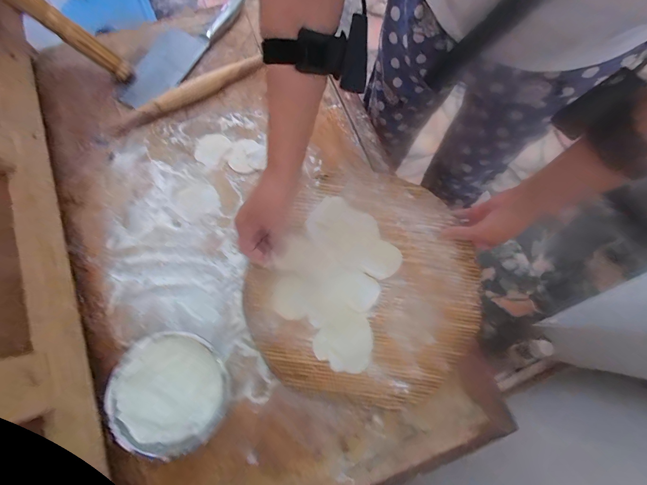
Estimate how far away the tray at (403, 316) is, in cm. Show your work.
Opposite edges: (370, 170), (370, 406)
True span ≈ 36.0 cm
Apparent span = 406 − 170 = 236 px
Focal length ≈ 300 px
Distance from the camera = focal length × true span / apparent span = 300 × 36.0 / 236 = 45.8 cm
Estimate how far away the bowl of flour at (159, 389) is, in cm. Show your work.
Opposite edges: (168, 331), (168, 461)
True span ≈ 17.1 cm
Apparent span = 461 − 331 = 130 px
Distance from the camera = focal length × true span / apparent span = 300 × 17.1 / 130 = 39.5 cm
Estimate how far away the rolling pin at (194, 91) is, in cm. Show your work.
Opposite edges: (113, 127), (262, 62)
True span ≈ 28.7 cm
Apparent span = √((262 − 113)² + (127 − 62)²) = 163 px
Distance from the camera = focal length × true span / apparent span = 300 × 28.7 / 163 = 52.8 cm
